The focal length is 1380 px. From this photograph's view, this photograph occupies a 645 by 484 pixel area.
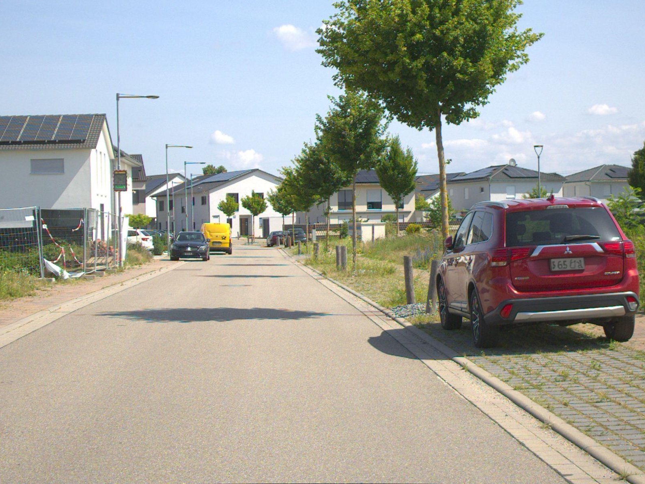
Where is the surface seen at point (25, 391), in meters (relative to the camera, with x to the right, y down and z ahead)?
(-2.65, 1.32, 12.30)

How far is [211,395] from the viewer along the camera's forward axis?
39.4 feet

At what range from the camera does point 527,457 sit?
883 centimetres

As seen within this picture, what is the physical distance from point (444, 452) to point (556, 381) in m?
3.71

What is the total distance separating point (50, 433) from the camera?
988 centimetres

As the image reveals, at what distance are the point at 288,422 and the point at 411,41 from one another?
1077cm

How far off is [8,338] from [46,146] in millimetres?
51429

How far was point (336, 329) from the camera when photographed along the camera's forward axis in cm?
1932

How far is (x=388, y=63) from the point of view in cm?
2149

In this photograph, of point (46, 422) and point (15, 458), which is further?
point (46, 422)

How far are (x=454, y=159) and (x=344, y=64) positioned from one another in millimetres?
2450

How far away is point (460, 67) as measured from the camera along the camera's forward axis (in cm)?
2114

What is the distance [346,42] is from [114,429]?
1265 cm

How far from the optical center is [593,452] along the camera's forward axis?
8981 millimetres

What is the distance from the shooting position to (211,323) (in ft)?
66.8

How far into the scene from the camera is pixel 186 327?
19.4 m

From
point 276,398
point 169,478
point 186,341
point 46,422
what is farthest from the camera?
point 186,341

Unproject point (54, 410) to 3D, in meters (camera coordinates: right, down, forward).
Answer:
(-2.16, 1.35, 11.13)

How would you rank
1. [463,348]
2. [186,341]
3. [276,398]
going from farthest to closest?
[186,341]
[463,348]
[276,398]

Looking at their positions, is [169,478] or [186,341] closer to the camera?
[169,478]

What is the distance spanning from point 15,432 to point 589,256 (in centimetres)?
715

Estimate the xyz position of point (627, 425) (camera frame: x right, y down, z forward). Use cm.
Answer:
(220, 131, 996)

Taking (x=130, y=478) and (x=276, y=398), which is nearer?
(x=130, y=478)
